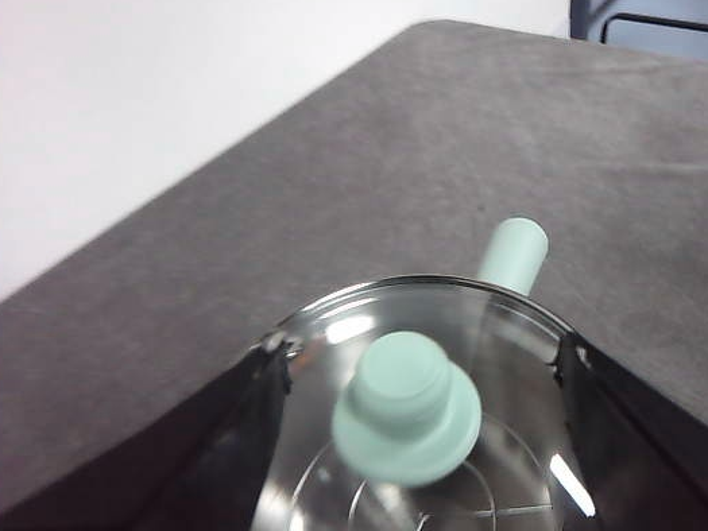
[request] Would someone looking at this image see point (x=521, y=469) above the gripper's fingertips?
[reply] No.
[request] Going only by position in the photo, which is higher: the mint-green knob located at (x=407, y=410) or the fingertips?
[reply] The fingertips.
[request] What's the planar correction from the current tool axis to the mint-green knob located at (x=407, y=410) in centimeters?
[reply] Left: 0.6 centimetres, then down: 5.2 centimetres.
